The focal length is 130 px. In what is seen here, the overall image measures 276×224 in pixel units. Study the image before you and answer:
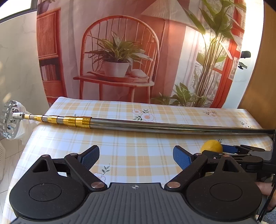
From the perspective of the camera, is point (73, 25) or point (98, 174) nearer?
point (98, 174)

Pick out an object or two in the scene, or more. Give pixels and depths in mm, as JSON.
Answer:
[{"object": "telescopic metal pole", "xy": [155, 124], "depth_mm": 317}]

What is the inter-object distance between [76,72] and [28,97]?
599 mm

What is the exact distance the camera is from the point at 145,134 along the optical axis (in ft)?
1.06

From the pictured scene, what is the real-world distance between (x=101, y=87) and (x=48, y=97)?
1.363 ft

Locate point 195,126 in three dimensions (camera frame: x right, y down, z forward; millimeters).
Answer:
(160, 26, 322)

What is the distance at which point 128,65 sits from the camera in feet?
2.08

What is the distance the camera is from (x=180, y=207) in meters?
0.04

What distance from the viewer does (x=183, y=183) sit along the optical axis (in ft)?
0.20

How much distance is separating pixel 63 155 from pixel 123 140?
146 millimetres

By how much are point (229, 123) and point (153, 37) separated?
0.51m

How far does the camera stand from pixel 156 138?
0.32 metres

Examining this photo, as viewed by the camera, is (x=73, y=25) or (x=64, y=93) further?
(x=64, y=93)

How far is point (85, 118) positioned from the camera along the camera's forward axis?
0.31 m

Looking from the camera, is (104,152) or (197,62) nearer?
(104,152)

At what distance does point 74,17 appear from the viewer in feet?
1.49

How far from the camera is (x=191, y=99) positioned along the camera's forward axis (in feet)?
2.38

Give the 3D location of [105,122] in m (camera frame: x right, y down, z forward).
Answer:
(-0.073, 0.015, 0.309)
